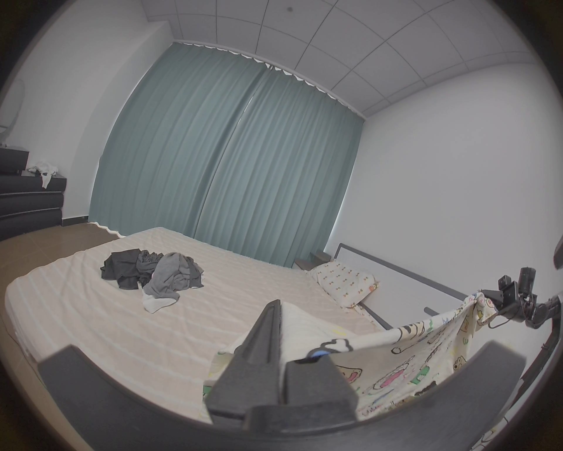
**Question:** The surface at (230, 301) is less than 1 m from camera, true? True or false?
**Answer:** true

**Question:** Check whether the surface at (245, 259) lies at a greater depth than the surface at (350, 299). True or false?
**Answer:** true

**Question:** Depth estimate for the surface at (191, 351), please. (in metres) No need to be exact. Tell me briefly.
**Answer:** Roughly 0.4 m.

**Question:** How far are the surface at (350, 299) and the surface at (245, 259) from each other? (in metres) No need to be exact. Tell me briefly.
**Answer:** Around 1.0 m.

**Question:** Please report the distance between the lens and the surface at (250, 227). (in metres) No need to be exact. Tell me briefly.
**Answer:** Depth: 1.8 m.

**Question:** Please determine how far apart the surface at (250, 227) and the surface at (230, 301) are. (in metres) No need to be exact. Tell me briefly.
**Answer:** Close to 1.1 m.

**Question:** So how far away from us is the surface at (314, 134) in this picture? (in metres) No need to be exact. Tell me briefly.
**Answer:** Estimated at 1.8 m.

